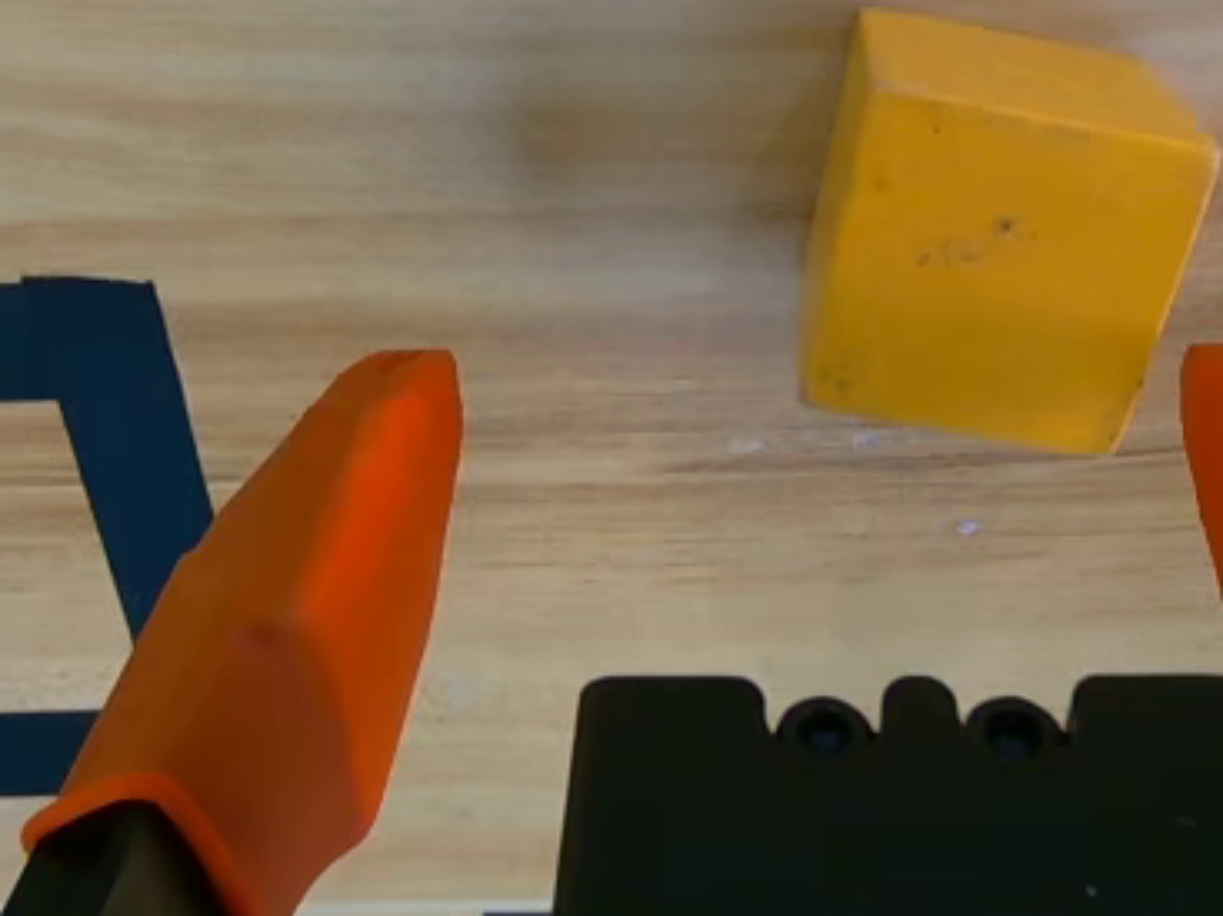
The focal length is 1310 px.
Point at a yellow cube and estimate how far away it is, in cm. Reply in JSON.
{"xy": [1004, 231], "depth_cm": 14.5}
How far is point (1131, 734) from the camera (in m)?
0.079
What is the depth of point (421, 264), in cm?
19.0
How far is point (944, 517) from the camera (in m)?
0.208
